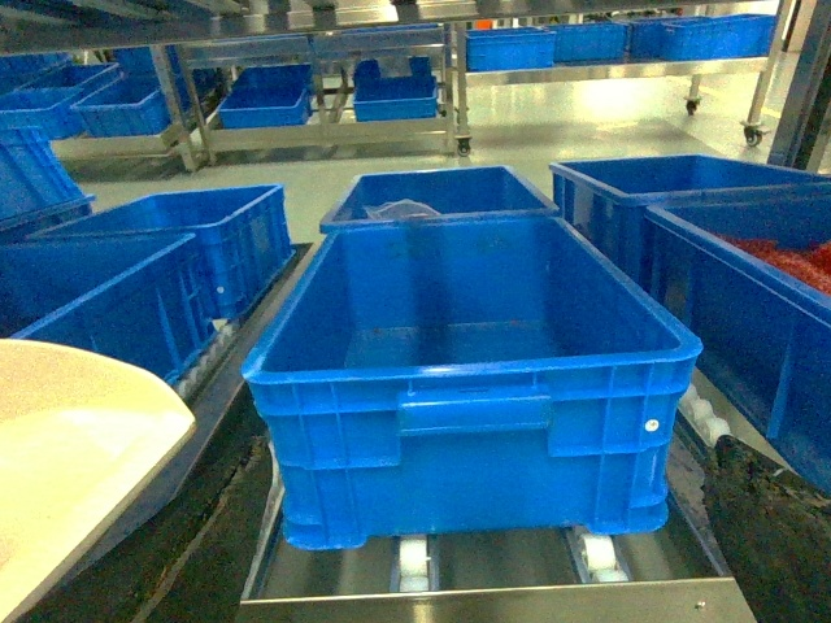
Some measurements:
Input: Along the gripper's forward direction, how far do the fingertips have left to the rail stand blue crates?
1: 20.3cm
2: 36.1cm
3: 64.5cm
4: 11.3cm
Output: 1
Input: Do you need to move left to be aligned with the rail stand blue crates?
1: Yes
2: No
Output: 2
